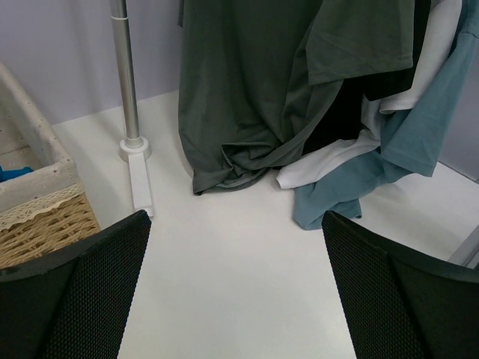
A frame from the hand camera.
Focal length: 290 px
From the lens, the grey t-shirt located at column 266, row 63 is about 51.9 centimetres away.
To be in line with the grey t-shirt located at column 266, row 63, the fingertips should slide 4.6 centimetres right.
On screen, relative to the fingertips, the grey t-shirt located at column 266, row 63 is higher.
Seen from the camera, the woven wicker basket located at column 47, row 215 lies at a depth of 31.7 centimetres.
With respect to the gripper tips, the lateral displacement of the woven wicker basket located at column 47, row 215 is 21.1 centimetres left.
